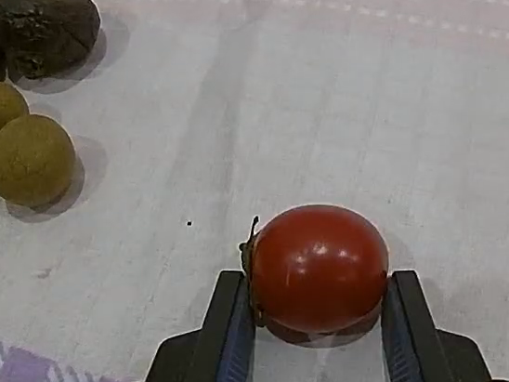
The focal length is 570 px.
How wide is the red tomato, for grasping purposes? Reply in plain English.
The estimated width of the red tomato is 2.9 cm.
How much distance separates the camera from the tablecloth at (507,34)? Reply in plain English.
Relative to the camera, the tablecloth sits at a depth of 18.4 cm.
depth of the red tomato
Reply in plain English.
The estimated depth of the red tomato from the camera is 11.0 cm.
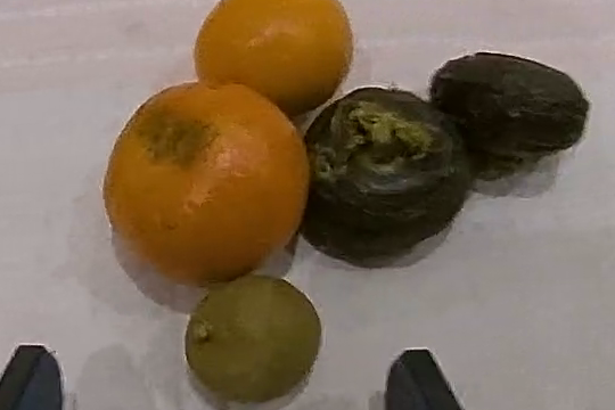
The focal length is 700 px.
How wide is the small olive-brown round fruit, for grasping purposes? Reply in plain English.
The estimated width of the small olive-brown round fruit is 2.6 cm.
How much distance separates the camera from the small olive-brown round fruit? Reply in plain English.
Relative to the camera, the small olive-brown round fruit sits at a depth of 12.4 cm.
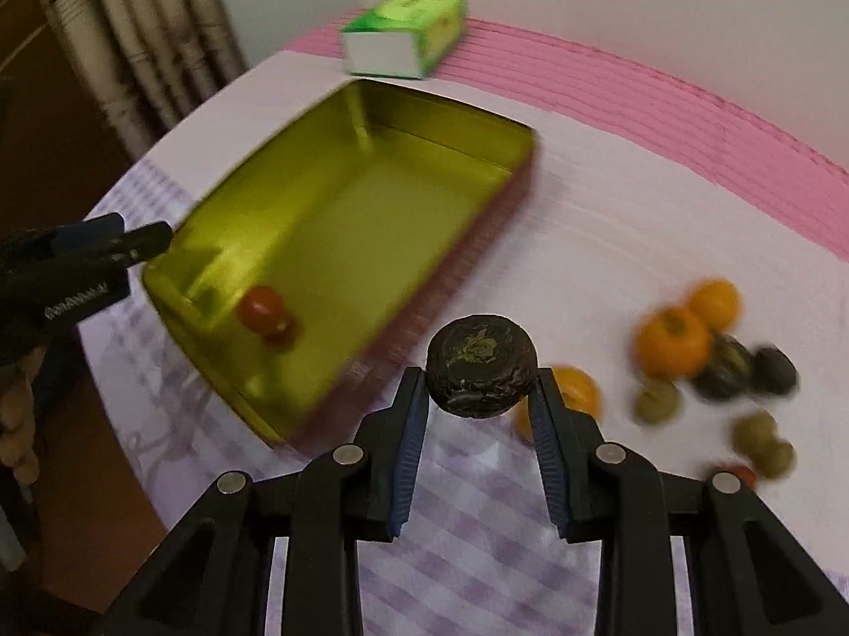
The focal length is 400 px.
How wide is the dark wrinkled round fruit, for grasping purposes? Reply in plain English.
The estimated width of the dark wrinkled round fruit is 3.2 cm.
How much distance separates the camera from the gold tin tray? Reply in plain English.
Relative to the camera, the gold tin tray sits at a depth of 27.8 cm.
